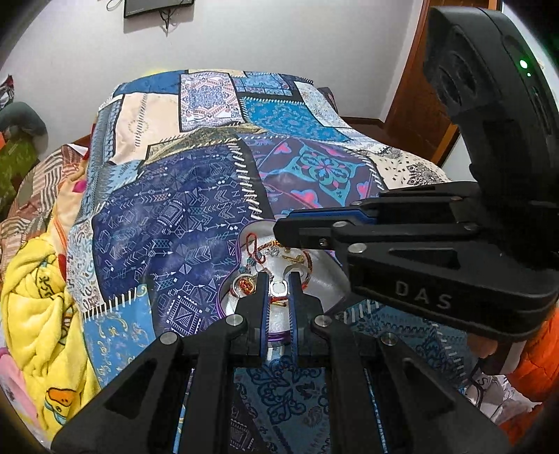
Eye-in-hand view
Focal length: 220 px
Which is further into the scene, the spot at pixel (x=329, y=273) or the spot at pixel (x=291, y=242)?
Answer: The spot at pixel (x=329, y=273).
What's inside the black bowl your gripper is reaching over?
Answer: The bowl is white; it holds jewellery.
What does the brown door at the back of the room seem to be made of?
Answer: Wood
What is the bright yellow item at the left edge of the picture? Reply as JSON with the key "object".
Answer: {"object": "yellow patterned cloth"}
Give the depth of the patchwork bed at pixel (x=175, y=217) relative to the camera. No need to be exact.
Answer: About 20 cm.
